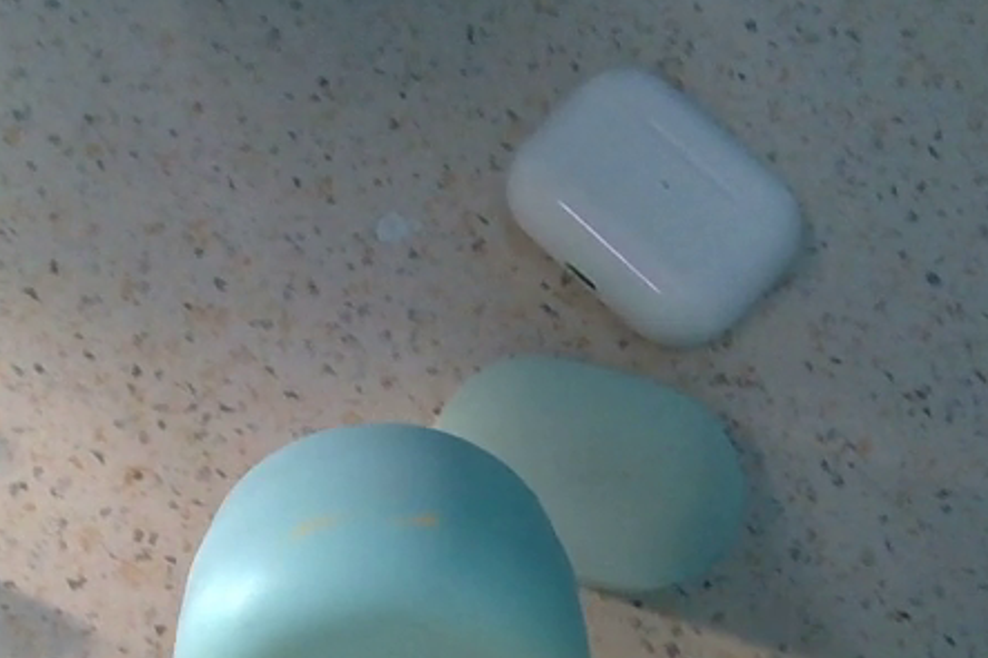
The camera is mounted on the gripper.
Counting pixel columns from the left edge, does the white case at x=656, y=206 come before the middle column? no
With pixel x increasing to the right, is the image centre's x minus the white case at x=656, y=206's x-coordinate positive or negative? negative
